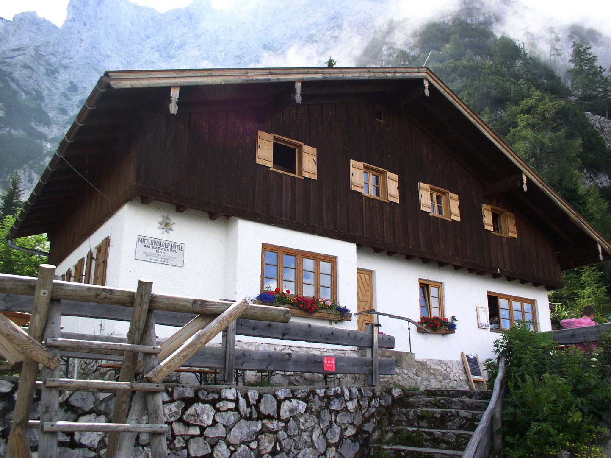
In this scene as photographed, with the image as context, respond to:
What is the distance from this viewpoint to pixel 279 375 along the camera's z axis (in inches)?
381

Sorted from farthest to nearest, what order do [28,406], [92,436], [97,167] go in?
[97,167] > [92,436] > [28,406]

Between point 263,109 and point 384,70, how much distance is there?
334 centimetres

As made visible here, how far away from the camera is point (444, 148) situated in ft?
51.2

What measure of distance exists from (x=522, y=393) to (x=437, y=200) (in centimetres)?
789

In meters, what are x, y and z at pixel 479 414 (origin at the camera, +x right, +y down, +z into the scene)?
(2.56, 2.71, 8.10)

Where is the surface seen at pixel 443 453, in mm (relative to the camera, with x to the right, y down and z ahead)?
(1832, 2990, 7348)

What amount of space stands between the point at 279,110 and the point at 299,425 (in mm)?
6523

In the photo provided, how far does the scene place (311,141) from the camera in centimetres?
1247

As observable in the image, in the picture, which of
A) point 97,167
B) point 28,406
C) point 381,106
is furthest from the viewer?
point 381,106

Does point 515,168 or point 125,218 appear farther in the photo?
point 515,168

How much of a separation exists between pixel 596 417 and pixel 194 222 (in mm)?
7317

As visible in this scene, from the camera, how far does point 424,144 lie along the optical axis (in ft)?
49.7

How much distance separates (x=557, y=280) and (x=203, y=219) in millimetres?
11622

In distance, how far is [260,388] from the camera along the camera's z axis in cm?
701

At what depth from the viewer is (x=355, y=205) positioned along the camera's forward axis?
12.7 meters

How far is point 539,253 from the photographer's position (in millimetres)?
16875

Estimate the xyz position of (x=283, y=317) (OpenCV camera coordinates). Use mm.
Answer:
(-215, 864, 5398)

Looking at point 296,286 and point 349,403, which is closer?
point 349,403

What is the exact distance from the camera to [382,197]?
13.5m

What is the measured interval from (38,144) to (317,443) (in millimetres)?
81546

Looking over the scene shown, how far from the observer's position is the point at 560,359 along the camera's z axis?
829 centimetres

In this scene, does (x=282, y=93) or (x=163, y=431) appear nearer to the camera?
(x=163, y=431)
